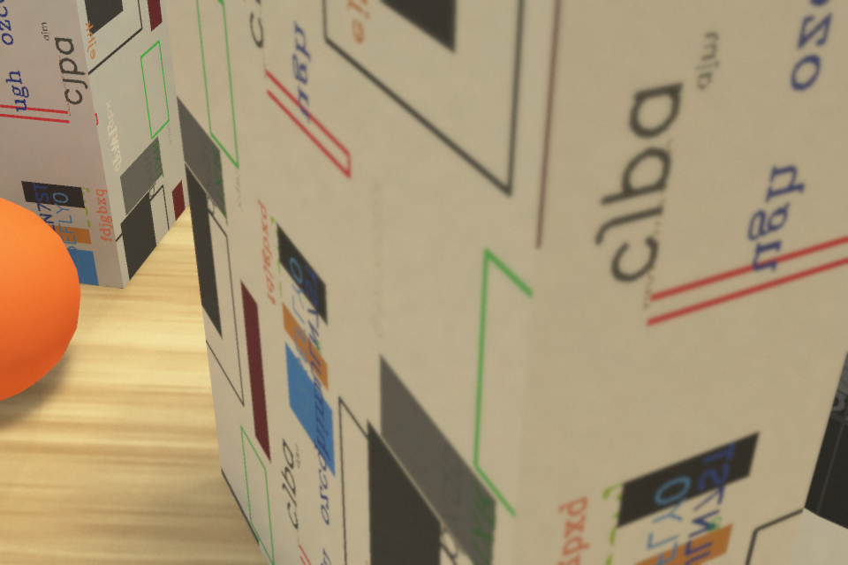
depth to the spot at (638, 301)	141mm.
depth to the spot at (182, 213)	484mm.
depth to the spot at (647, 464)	160mm.
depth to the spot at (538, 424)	144mm.
